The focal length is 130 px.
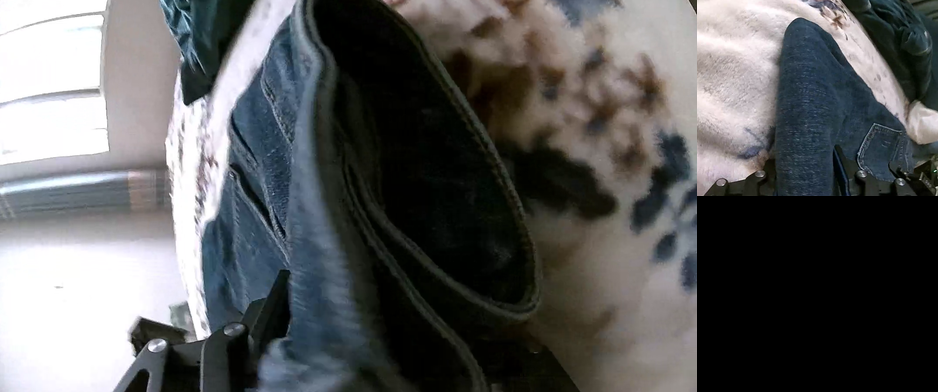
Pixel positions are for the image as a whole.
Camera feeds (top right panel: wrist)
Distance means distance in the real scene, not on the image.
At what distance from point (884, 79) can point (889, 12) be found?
0.218 metres

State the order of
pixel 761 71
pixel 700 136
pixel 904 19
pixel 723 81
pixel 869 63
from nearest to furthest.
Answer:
pixel 700 136, pixel 723 81, pixel 761 71, pixel 869 63, pixel 904 19

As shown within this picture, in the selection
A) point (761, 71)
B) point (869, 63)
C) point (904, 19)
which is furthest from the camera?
point (904, 19)

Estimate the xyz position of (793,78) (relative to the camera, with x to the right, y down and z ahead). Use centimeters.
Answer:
(-1.6, -1.4, 9.1)

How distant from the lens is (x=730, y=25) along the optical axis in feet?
0.304

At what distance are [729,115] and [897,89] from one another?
1.750 ft

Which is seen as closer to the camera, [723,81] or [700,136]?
[700,136]

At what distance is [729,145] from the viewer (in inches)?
3.00

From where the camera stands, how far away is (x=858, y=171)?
71 millimetres

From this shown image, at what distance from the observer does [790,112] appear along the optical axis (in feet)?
0.271

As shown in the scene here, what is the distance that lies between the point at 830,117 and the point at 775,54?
0.263ft

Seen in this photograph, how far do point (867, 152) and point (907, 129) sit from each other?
501mm

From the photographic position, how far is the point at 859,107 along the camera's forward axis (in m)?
0.168

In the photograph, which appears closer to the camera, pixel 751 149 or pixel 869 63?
pixel 751 149

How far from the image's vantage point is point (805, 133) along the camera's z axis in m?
0.079

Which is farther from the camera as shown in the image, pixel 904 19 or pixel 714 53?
pixel 904 19

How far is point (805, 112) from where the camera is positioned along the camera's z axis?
0.275ft

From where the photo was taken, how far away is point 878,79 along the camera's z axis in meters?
0.309

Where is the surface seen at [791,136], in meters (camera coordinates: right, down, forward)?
(-0.016, 0.023, 0.077)

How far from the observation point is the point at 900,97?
463 millimetres

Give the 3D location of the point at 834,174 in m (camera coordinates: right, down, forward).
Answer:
(0.013, 0.054, 0.084)

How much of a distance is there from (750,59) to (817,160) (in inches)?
3.84

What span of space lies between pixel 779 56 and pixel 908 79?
1.821 ft
